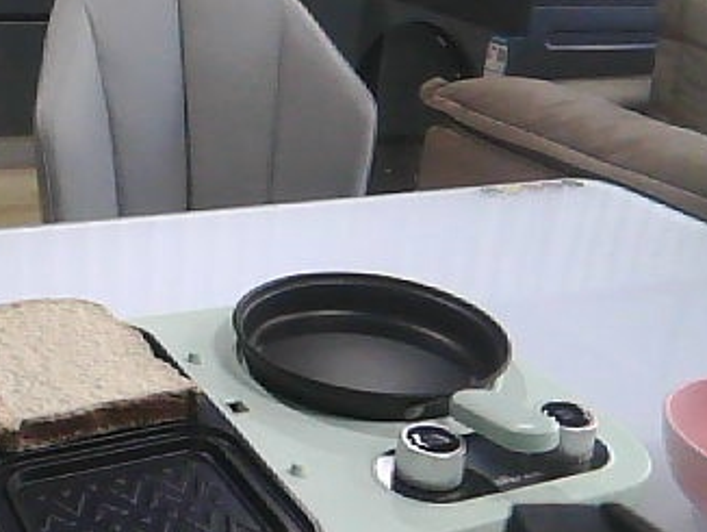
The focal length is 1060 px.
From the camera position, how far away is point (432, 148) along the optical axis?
2093 mm

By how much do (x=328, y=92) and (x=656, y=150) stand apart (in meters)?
0.54

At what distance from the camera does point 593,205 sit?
118.2 cm

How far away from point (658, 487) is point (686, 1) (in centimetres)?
148.1

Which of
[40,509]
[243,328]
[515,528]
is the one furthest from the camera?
[243,328]

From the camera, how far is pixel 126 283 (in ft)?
2.78

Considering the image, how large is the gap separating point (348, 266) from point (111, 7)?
0.68 meters

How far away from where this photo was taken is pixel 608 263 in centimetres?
101.5

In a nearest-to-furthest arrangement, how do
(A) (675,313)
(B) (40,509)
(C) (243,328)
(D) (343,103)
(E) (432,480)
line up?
(B) (40,509), (E) (432,480), (C) (243,328), (A) (675,313), (D) (343,103)

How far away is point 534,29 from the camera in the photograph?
220.3 cm

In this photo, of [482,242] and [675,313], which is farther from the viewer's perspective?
[482,242]

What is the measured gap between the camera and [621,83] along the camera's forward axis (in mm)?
2269

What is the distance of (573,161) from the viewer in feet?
5.96

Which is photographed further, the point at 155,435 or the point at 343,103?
the point at 343,103

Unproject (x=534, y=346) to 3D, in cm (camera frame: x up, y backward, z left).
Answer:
(-6.2, -83.1, -13.7)

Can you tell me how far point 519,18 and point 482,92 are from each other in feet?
0.94

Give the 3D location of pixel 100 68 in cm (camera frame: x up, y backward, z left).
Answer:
(26.4, -140.7, 33.7)

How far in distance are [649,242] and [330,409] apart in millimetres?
602

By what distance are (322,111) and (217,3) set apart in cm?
21.2

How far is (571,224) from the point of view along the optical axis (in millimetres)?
1111

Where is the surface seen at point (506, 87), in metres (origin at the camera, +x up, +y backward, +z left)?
(0.321, -1.996, -0.274)

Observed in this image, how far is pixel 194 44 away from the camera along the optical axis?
1496 millimetres

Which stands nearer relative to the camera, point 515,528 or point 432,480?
point 515,528
